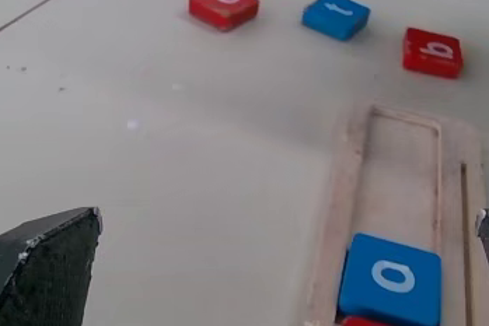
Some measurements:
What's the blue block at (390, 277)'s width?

31 mm

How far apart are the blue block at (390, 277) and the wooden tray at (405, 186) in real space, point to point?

53 mm

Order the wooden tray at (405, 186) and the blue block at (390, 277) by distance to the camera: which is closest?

The blue block

